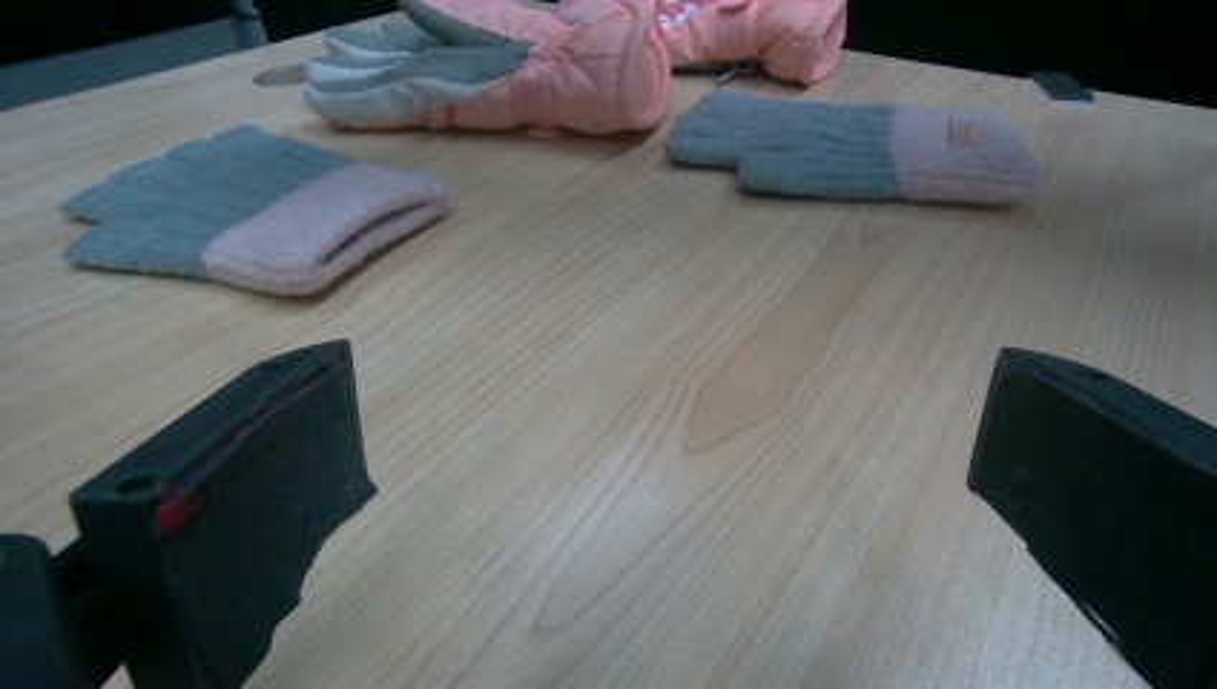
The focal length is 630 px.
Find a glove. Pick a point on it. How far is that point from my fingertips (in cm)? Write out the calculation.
Where the fingertips would meet: at (661, 386), depth ≈ 11.4 cm
Glove: at (805, 150), depth ≈ 27.7 cm
Forward = object depth - fingertip depth = 27.7 - 11.4 = 16.3 cm
Right of the fingertips ≈ 7.8 cm
Down from the fingertips ≈ -9.4 cm
Distance = √(forward² + right² + down²) = √(16.3² + 7.8² + (-9.4)²) = 20.4 cm
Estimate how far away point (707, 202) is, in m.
0.267
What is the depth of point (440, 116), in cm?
31.9
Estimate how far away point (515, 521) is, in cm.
14.8
